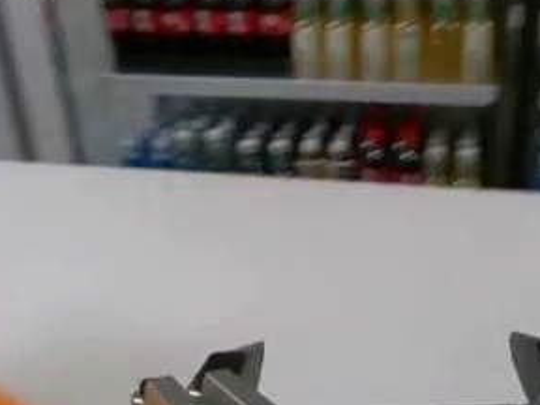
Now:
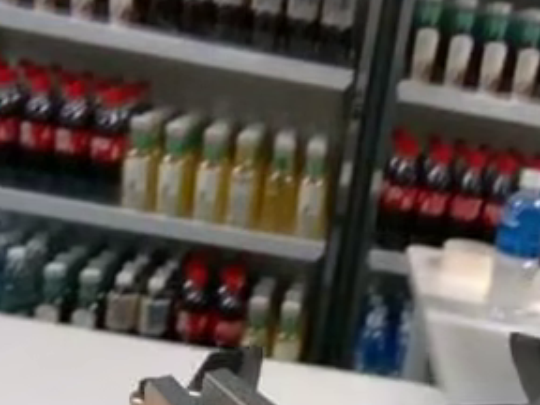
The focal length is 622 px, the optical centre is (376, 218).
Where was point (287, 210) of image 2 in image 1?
[454, 58]
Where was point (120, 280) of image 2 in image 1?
[304, 147]
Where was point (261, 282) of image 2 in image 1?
[433, 133]
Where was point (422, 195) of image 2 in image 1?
out of view
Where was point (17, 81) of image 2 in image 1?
out of view
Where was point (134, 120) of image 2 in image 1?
out of view
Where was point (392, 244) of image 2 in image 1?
out of view
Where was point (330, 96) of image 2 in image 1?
out of view
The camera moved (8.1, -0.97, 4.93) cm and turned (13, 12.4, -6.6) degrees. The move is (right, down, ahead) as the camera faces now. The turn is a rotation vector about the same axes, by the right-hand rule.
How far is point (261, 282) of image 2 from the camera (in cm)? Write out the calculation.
Match in image 1: (433, 133)
Lens distortion: small
Corrected for the turn = (433, 133) rotated by (-13, -12.4, 6.6) degrees = (299, 274)
Parallax in x = 299 - 261 = 38 px
Pixels from centre = 299 - 376 = -77 px
Depth = (focal length * move right - pixels from centre * move ahead) / parallax = (622 * 8.1 - (-77) * 4.93) / 38 = (5038.2 - (-379.61)) / 38 = 5417.81 / 38 = 142.6 cm
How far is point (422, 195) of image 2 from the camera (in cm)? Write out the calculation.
Match in image 1: out of view, so can't triangulate
Depth by eye ≈ 129.9 cm
